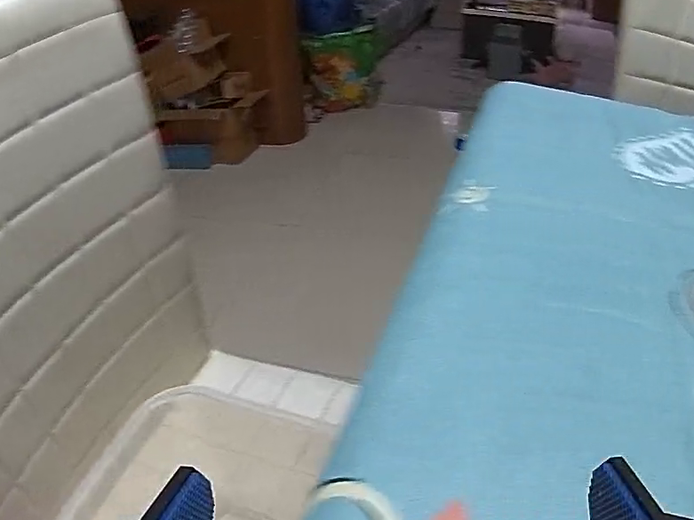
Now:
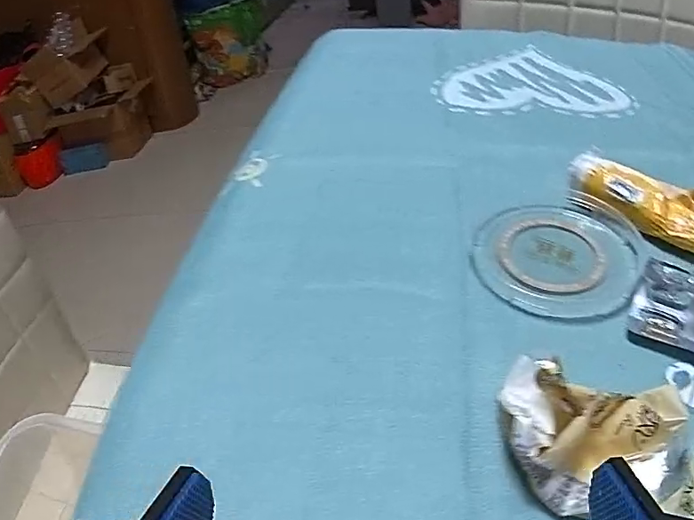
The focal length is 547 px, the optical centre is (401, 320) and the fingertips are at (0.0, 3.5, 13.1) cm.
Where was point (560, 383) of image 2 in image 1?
out of view
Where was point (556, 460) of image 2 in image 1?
out of view
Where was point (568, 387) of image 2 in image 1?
out of view
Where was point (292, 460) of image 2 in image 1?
[556, 441]
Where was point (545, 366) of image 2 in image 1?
out of view
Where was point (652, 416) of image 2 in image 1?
out of view
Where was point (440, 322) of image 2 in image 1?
[657, 348]
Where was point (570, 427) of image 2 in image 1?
out of view
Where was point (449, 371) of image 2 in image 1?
[669, 386]
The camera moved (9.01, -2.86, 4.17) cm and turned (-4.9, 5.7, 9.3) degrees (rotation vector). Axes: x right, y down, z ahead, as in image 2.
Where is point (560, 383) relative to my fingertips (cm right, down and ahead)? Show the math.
In image 1: out of view, so can't triangulate
Depth by eye ≈ 17.7 cm
Right of the camera ≈ 5.3 cm
Down from the camera ≈ 2.1 cm
Offset = (right, down, depth) − fingertips = (5.3, 2.1, 17.7) − (0.0, 3.5, 13.1) = (5.3, -1.4, 4.6) cm
If I closed now, would that point be between the fingertips? no
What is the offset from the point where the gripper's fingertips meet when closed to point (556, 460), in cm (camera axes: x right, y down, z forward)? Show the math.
In image 1: out of view, so can't triangulate
Depth by eye ≈ 16.2 cm
Right of the camera ≈ 4.9 cm
Down from the camera ≈ 4.4 cm
Offset = (right, down, depth) − fingertips = (4.9, 4.4, 16.2) − (0.0, 3.5, 13.1) = (4.9, 0.9, 3.1) cm
If I closed now, would that point be between the fingertips? no
